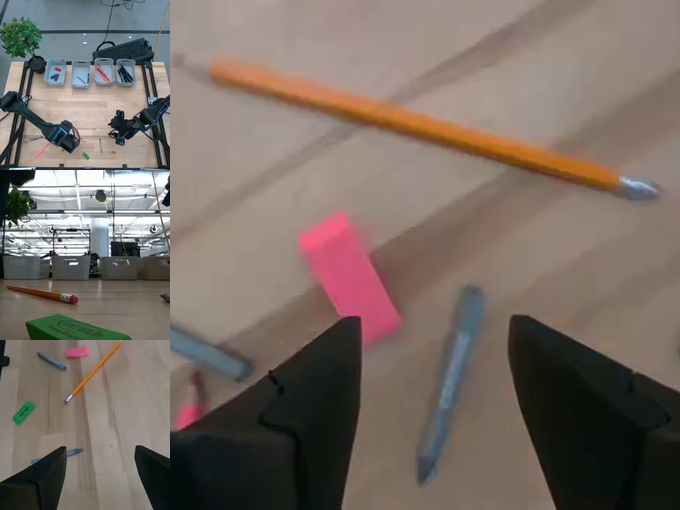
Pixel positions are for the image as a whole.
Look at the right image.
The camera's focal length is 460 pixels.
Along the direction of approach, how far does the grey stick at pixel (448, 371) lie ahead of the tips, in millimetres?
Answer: 67 mm ahead.
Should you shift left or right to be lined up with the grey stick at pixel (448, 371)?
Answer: Hmm, right.
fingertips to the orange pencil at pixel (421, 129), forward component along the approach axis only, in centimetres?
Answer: 8.4 cm ahead.
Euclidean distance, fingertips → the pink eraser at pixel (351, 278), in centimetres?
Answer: 7.9 cm.
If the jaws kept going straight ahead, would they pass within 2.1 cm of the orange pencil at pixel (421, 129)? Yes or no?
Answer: no
